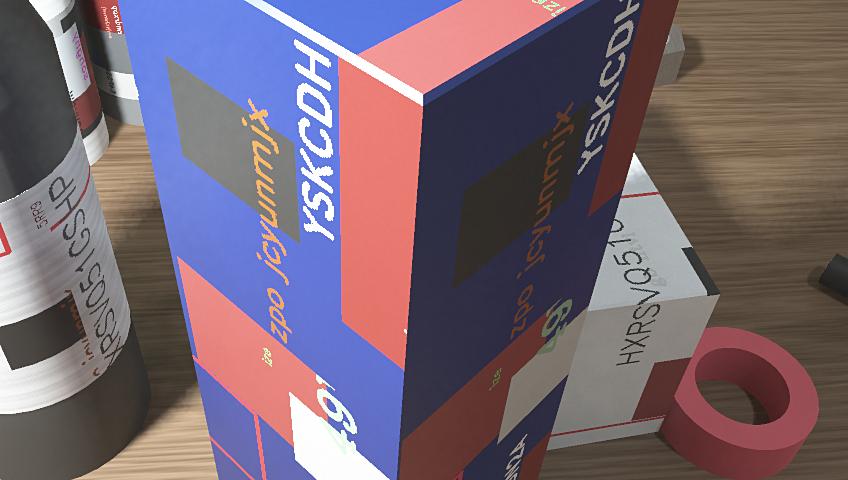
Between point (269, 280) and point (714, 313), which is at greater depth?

Point (714, 313)

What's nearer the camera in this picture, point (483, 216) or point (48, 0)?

Point (483, 216)

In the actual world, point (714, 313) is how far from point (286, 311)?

23.7 cm

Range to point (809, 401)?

29.1 cm

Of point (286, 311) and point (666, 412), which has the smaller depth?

Point (286, 311)

